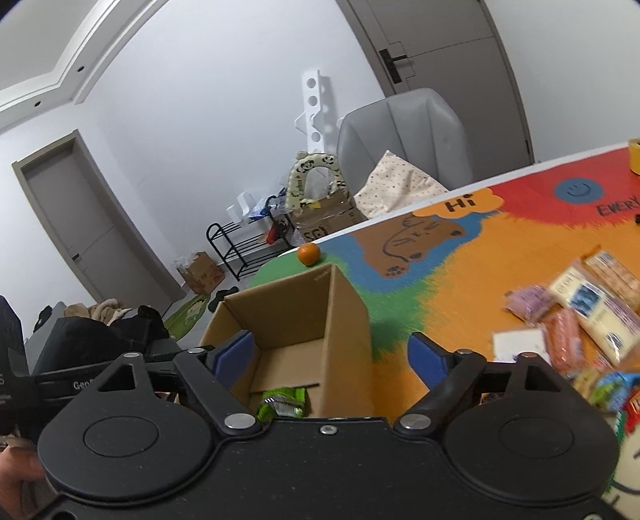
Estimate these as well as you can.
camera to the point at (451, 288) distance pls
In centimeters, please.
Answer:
34.7 cm
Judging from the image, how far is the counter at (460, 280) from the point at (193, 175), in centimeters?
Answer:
231.5 cm
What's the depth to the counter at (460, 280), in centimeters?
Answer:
34.9 cm
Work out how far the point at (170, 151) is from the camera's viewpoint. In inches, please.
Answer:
81.0 in
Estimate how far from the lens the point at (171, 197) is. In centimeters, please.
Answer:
231.1 cm
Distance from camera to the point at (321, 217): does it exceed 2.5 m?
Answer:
No
